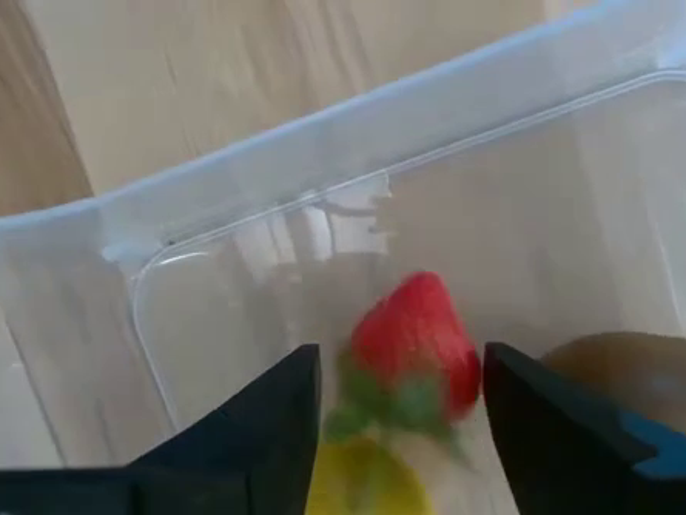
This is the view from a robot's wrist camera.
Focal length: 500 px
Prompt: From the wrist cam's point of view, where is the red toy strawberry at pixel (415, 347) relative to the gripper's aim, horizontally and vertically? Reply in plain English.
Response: To center the red toy strawberry at pixel (415, 347) on the tool axis, the gripper moves 1 mm to the right and 3 mm up.

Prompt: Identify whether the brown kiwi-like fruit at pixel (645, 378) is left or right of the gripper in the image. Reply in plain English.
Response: Relative to the gripper, the brown kiwi-like fruit at pixel (645, 378) is on the right.

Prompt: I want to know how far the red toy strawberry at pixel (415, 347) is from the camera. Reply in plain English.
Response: From the lens, the red toy strawberry at pixel (415, 347) is about 109 mm away.

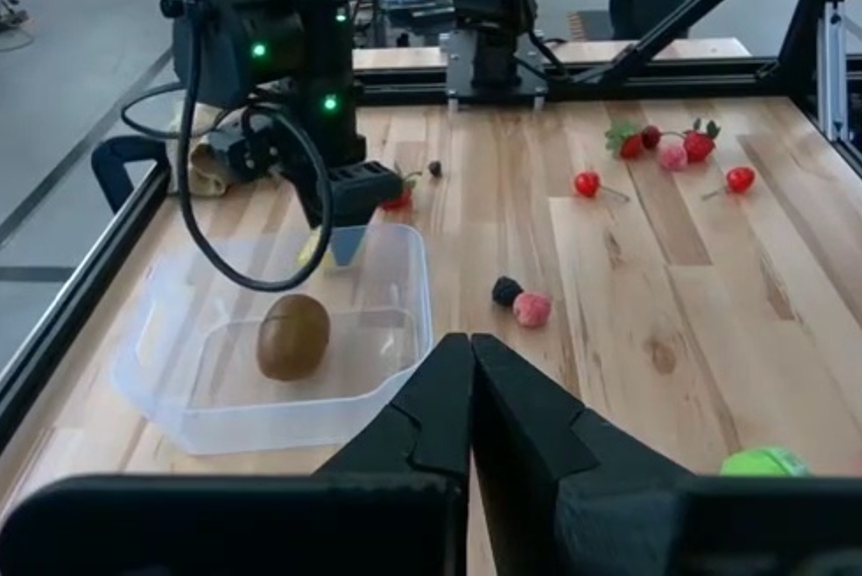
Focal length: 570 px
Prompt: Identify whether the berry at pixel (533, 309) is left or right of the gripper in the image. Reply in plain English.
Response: Relative to the gripper, the berry at pixel (533, 309) is on the right.

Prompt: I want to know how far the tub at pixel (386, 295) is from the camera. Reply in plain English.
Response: From the lens, the tub at pixel (386, 295) is about 480 mm away.

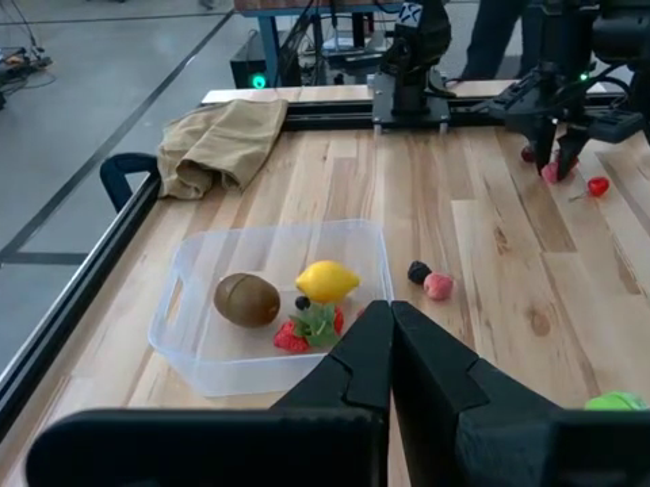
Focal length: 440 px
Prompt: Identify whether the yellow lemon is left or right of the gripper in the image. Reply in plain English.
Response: Relative to the gripper, the yellow lemon is on the left.

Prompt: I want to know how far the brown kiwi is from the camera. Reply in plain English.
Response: From the lens, the brown kiwi is about 417 mm away.

